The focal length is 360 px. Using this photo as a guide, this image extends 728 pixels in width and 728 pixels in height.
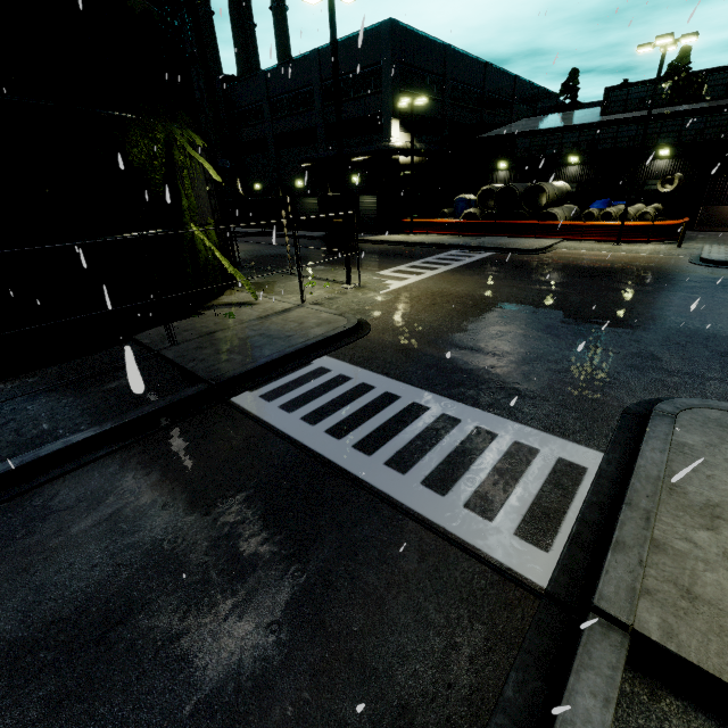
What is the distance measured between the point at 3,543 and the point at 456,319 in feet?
37.1

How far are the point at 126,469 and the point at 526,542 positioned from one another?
20.2 ft

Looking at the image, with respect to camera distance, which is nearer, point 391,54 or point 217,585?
point 217,585

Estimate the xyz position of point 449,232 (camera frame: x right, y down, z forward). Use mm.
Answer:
(7148, -10935, 30297)

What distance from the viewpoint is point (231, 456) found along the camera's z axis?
244 inches

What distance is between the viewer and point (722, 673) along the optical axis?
300 cm

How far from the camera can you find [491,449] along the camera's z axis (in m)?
6.05

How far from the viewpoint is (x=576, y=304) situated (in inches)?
506

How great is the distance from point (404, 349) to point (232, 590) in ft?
23.1

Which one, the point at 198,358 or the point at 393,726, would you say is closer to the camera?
the point at 393,726

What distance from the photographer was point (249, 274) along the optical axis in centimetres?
1969

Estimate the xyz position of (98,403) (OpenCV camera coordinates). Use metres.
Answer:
(-5.81, 0.86, 7.96)

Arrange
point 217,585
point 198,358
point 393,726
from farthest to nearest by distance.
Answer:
point 198,358, point 217,585, point 393,726

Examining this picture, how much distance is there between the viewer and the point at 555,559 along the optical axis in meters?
4.26

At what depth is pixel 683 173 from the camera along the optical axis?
2634 centimetres

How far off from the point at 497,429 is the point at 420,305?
25.6 ft

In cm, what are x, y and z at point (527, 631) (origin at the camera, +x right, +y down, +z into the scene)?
(159, 260, 354)

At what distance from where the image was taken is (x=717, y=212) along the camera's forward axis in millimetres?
27266

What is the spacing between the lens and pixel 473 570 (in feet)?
13.7

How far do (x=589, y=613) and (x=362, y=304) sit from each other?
11.6m

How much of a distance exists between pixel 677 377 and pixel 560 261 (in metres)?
13.8

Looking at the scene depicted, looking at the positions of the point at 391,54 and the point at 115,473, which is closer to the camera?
the point at 115,473

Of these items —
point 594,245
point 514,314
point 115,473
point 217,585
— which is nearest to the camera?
point 217,585
